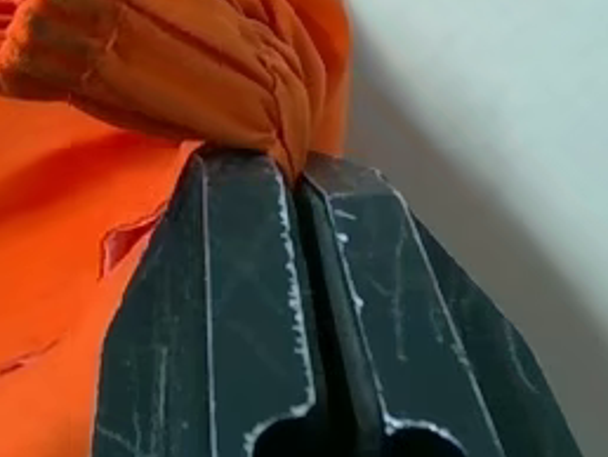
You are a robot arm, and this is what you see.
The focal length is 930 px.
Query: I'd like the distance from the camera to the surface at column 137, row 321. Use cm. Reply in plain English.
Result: The surface at column 137, row 321 lies at roughly 6.6 centimetres from the camera.
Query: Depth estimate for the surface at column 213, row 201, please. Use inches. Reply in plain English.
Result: Relative to the camera, the surface at column 213, row 201 sits at a depth of 2.9 inches.
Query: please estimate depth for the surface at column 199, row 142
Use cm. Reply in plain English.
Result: In this image, the depth of the surface at column 199, row 142 is roughly 8.7 centimetres.
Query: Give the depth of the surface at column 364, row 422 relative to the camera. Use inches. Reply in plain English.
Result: The distance between the lens and the surface at column 364, row 422 is 2.5 inches.
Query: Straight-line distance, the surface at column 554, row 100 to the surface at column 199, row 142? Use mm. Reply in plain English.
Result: The straight-line distance between the surface at column 554, row 100 and the surface at column 199, row 142 is 117 millimetres.
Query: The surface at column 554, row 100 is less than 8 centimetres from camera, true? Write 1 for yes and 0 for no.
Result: 0
